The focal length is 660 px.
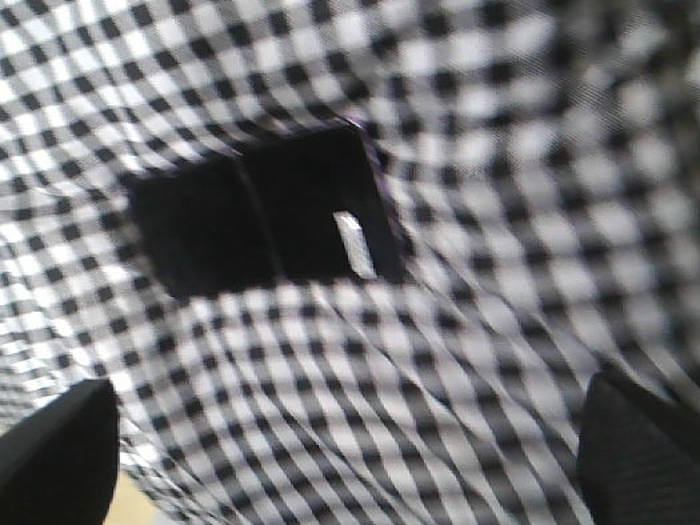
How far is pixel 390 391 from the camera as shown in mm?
314

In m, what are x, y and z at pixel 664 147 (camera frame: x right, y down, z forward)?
(0.111, -0.041, 0.234)

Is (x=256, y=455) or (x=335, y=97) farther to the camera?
(x=256, y=455)

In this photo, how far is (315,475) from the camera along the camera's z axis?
36.1cm

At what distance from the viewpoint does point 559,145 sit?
23.9 centimetres

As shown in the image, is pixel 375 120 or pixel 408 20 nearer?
pixel 408 20

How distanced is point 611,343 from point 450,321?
0.066 metres

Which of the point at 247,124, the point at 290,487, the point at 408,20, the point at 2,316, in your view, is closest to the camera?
the point at 408,20

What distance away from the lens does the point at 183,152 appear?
0.337 meters

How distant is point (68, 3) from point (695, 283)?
0.280m

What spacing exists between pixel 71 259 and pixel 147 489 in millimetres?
188

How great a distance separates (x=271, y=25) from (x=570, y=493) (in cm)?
23.4

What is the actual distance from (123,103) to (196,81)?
0.050 meters

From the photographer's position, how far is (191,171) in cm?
34.2

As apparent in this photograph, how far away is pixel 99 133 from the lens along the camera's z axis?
34.5 centimetres

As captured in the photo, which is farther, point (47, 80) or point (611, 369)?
point (47, 80)

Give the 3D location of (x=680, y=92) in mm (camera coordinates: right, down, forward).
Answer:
(115, -59, 230)

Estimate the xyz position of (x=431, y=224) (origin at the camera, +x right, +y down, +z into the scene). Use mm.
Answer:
(35, -16, 278)

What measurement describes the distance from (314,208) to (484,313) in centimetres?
9.3

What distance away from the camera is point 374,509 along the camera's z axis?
35.8 cm

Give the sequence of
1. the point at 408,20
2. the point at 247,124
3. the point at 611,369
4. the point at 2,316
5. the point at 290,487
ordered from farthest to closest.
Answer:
the point at 2,316
the point at 290,487
the point at 247,124
the point at 611,369
the point at 408,20

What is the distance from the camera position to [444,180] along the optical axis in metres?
0.266

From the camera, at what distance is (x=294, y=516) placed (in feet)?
1.242
